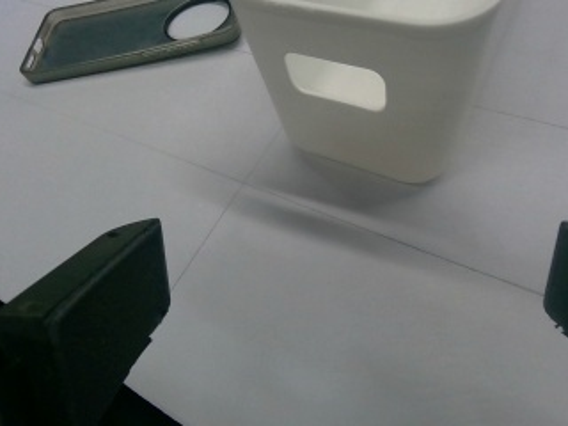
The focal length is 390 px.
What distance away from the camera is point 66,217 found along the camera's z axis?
0.230m

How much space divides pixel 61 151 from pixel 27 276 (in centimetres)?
8.5

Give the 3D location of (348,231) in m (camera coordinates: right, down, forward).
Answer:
(0.032, 0.009, 0.186)

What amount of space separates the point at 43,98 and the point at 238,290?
0.220m

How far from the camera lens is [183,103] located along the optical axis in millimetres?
257

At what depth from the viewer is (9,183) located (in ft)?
0.834

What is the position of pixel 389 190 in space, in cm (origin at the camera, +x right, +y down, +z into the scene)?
(5.4, -1.1, 19.2)

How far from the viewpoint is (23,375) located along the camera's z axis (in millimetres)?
62

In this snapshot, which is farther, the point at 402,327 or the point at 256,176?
the point at 256,176

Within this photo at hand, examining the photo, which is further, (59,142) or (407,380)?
(59,142)

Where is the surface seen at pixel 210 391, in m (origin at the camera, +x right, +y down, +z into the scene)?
(-0.030, 0.075, 0.164)

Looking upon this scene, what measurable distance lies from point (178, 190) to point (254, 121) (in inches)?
2.41

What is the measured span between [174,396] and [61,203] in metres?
0.137

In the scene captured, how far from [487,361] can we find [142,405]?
0.468ft

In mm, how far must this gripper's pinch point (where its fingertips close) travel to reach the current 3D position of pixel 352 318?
68

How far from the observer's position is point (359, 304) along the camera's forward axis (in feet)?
0.550

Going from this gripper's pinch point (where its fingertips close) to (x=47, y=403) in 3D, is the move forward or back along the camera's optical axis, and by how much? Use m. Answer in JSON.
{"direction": "back", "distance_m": 0.048}

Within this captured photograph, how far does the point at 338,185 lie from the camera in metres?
0.200

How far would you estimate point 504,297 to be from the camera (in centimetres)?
15.5

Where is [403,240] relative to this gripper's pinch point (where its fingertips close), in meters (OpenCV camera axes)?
(0.038, 0.007, 0.067)

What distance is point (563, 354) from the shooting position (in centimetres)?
14.0

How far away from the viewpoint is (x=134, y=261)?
8.3 cm

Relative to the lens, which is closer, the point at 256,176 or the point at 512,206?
the point at 512,206

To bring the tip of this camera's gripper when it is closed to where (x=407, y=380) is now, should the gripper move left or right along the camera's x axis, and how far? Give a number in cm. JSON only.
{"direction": "right", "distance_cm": 3.0}

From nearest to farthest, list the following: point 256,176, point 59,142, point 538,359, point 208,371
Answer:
1. point 538,359
2. point 208,371
3. point 256,176
4. point 59,142

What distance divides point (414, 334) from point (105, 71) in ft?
0.902

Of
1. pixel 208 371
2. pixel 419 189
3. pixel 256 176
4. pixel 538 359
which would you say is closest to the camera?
pixel 538 359
